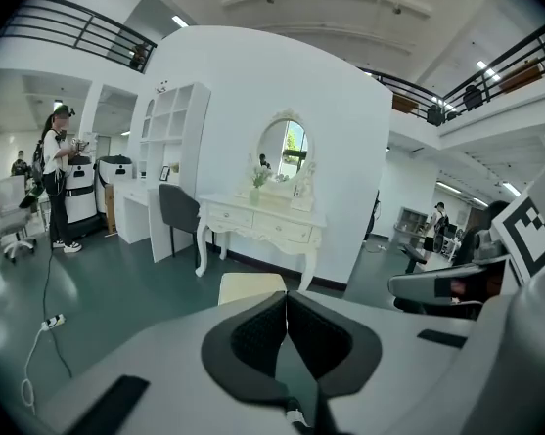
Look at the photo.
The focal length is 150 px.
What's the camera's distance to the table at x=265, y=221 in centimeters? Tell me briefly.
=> The table at x=265, y=221 sits about 99.7 cm away.
